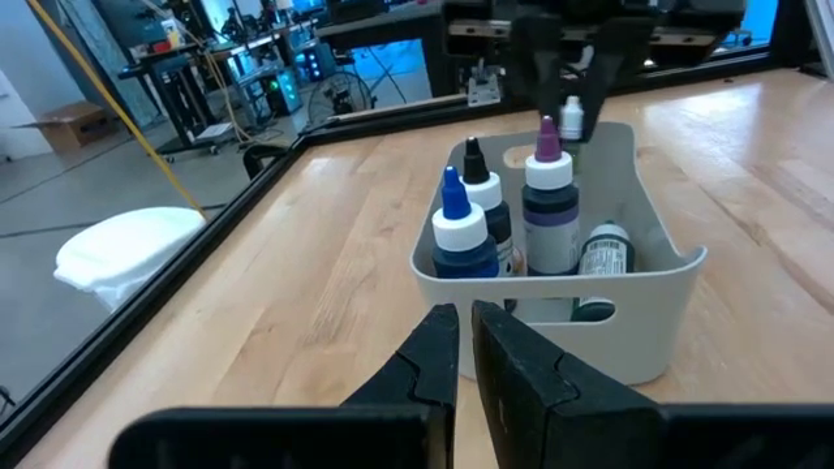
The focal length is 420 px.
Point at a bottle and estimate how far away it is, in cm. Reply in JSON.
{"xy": [571, 116], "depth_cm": 25.7}
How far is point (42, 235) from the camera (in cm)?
315.5
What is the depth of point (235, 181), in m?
3.142
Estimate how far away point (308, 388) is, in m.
0.270
